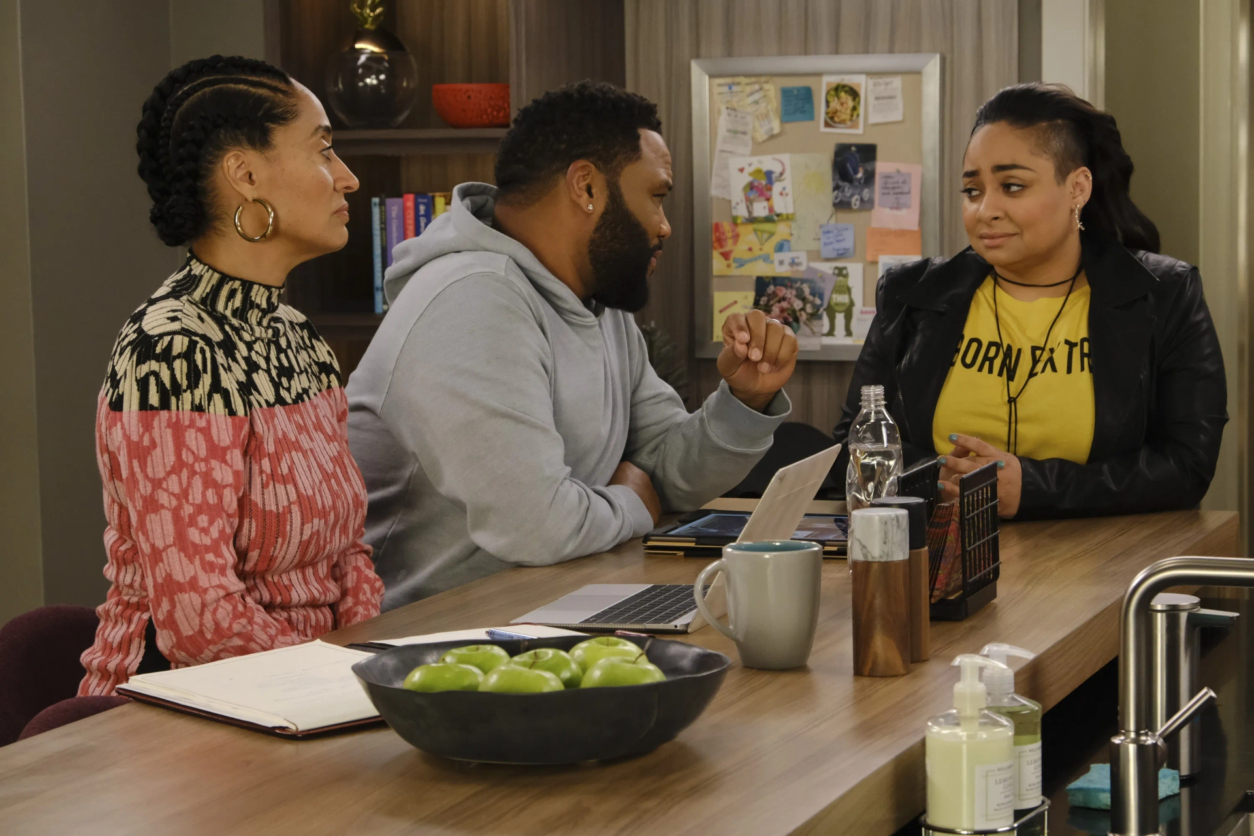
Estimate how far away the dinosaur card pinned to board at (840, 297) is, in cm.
392.8
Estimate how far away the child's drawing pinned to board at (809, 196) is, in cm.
391.6
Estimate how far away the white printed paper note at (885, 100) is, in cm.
384.6
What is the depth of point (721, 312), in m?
4.016
